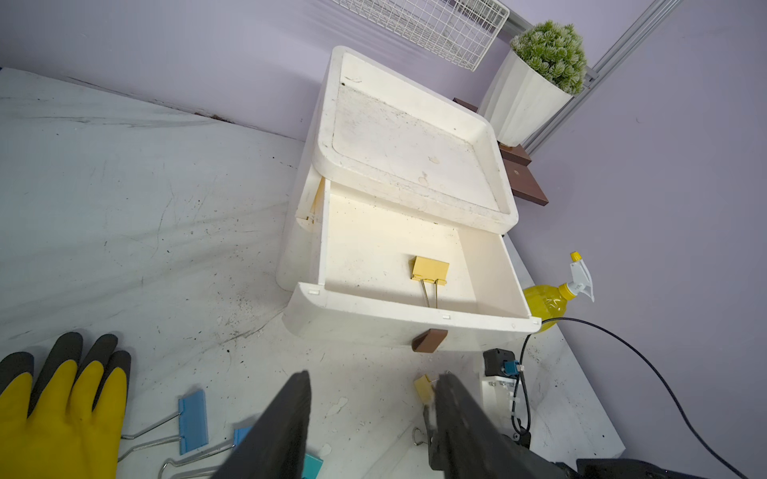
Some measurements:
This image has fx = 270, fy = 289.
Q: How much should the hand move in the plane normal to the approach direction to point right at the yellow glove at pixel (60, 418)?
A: Left 11.5 inches, down 6.4 inches.
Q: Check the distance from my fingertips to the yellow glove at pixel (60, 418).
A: 13.6 inches.
